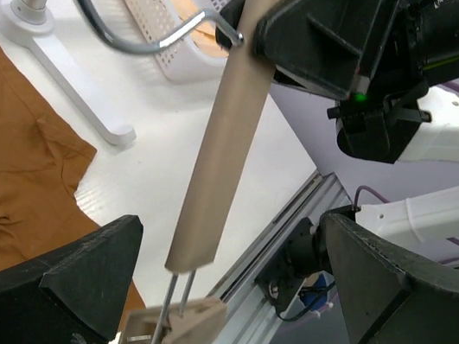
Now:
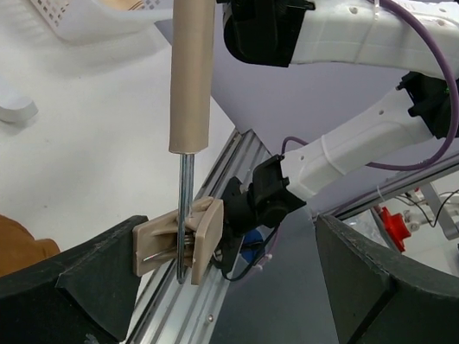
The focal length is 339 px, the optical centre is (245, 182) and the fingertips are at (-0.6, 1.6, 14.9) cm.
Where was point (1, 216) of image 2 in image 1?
[89, 219]
